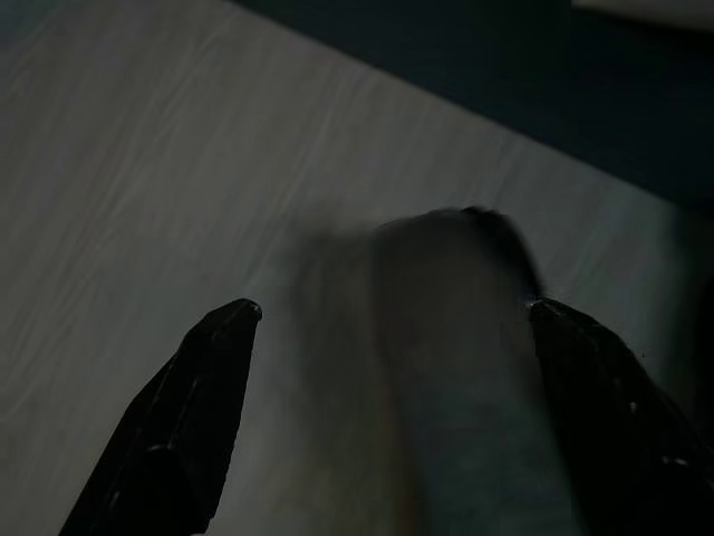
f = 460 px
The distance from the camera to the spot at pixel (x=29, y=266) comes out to 493 mm.
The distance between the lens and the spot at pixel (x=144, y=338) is 479 mm.
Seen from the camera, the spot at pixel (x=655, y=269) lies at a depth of 453 mm.
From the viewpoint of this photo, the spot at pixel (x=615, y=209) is 458 mm away.
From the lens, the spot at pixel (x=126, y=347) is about 479 mm away.
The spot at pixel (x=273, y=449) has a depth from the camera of 454 mm.
